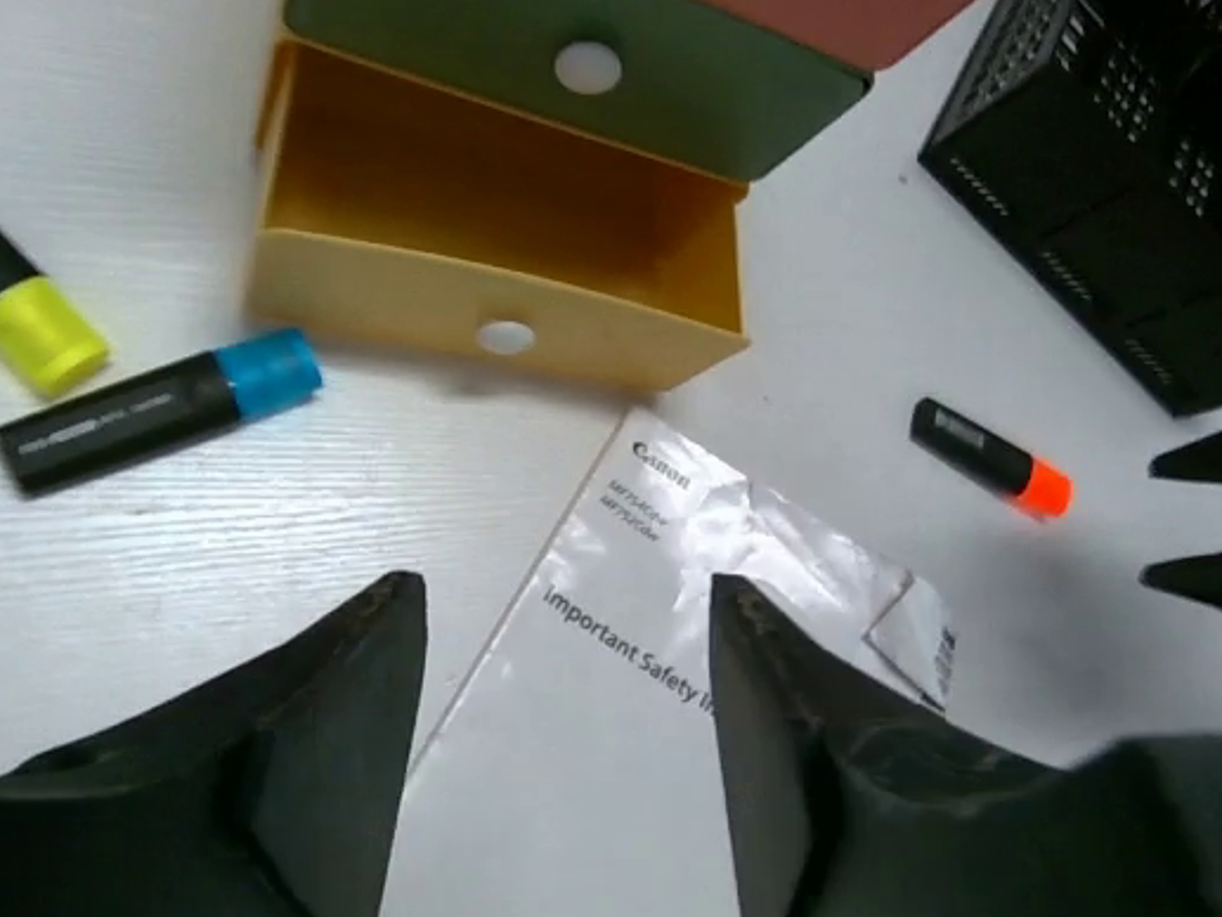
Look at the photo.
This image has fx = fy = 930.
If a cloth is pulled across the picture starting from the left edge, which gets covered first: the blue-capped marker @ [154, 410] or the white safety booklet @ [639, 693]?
the blue-capped marker
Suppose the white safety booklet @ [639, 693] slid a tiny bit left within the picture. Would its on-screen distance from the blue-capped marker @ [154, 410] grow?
no
